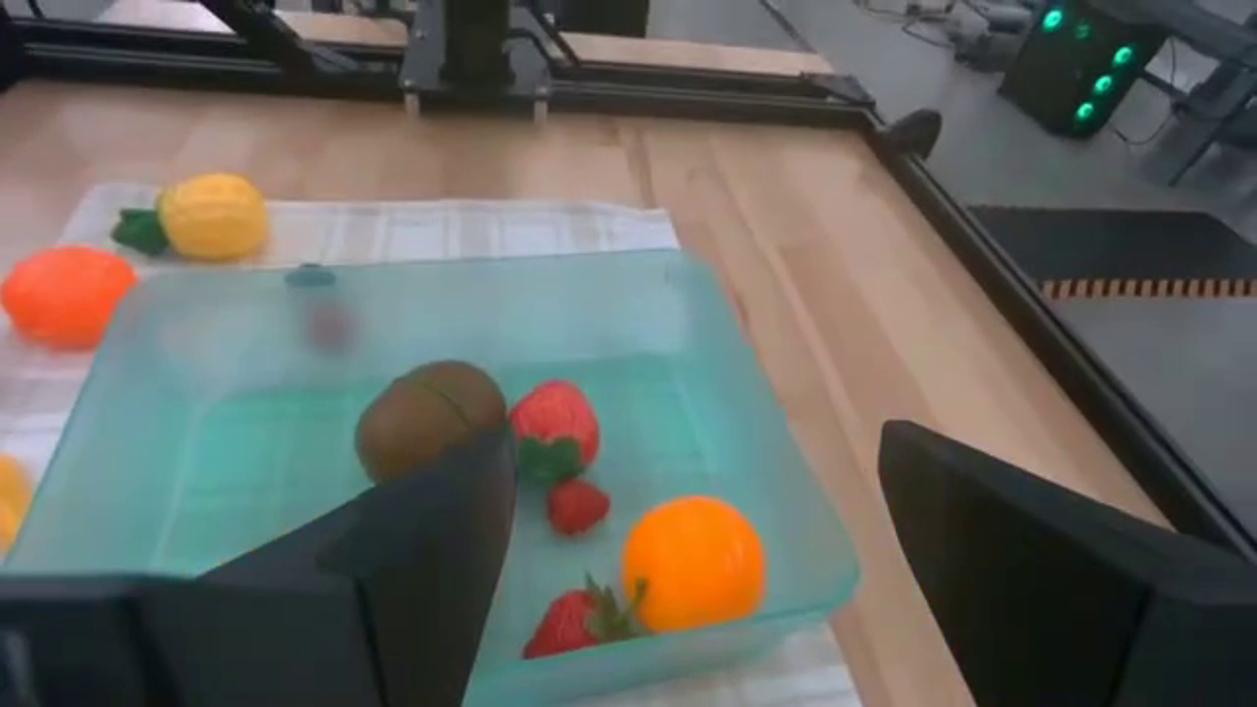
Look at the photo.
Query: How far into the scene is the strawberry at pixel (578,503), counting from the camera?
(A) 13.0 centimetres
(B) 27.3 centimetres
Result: B
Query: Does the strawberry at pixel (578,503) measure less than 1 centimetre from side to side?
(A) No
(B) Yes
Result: A
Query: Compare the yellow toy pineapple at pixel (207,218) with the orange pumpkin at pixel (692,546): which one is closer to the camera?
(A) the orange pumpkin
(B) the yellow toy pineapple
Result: A
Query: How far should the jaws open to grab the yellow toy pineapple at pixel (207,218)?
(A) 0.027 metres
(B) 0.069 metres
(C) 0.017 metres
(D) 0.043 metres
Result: D
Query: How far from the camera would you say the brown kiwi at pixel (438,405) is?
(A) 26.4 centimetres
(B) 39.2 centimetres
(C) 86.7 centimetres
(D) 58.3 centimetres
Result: A
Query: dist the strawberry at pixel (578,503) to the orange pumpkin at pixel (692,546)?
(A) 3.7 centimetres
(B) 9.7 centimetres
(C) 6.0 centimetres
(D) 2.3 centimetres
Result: C
